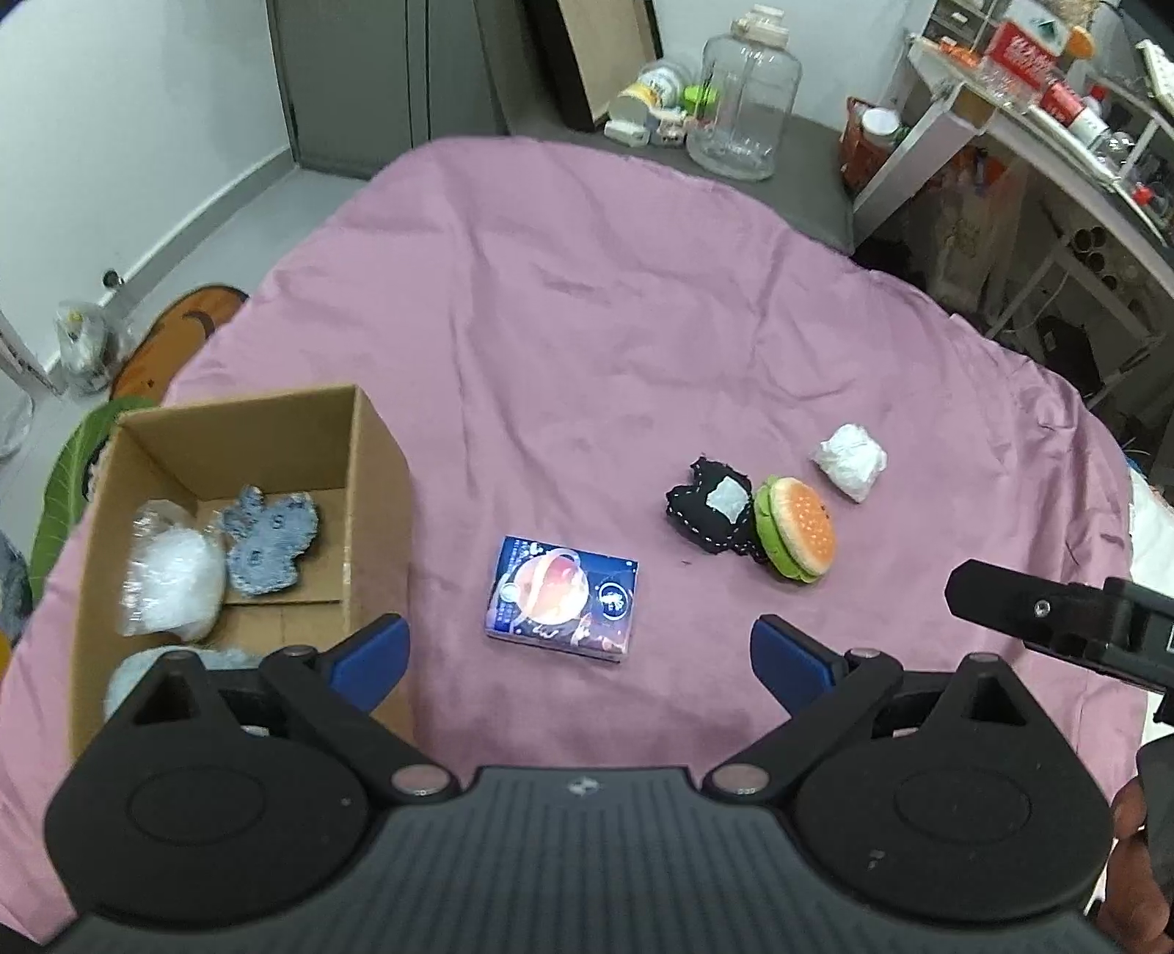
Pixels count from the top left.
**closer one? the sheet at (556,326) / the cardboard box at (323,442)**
cardboard box

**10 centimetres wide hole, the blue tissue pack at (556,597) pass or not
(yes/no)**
Yes

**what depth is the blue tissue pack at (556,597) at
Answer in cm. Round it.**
27

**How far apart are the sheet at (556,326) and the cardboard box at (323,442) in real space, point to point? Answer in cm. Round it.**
19

